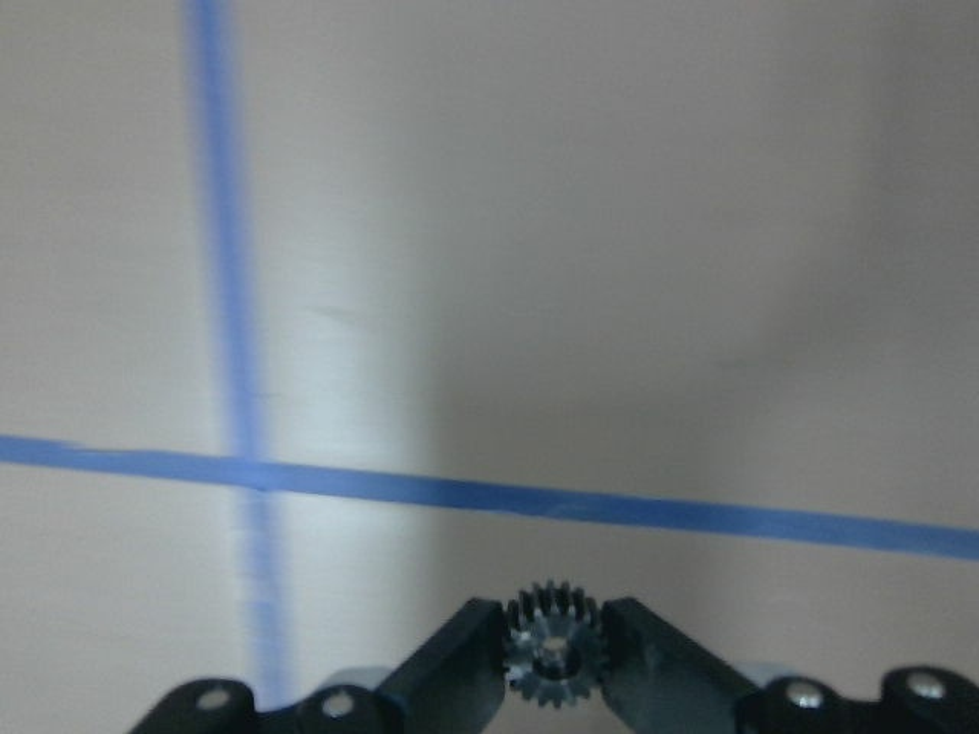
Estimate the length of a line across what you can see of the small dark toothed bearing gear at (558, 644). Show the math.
Real span ≈ 1.8 cm
Edge pixels: (505, 644), (603, 644)
Span in pixels = 603 - 505 = 98 px
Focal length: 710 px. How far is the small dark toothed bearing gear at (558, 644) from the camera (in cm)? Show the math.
Distance from the camera = focal length * real span / span in pixels = 710 * 1.8 / 98 = 13.0 cm
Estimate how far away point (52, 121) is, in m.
0.21
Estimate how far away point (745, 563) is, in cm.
21.6
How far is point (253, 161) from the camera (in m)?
0.21
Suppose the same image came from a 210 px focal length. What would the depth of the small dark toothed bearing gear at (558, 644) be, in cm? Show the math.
Distance from the camera = focal length * real span / span in pixels = 210 * 1.8 / 98 = 3.9 cm
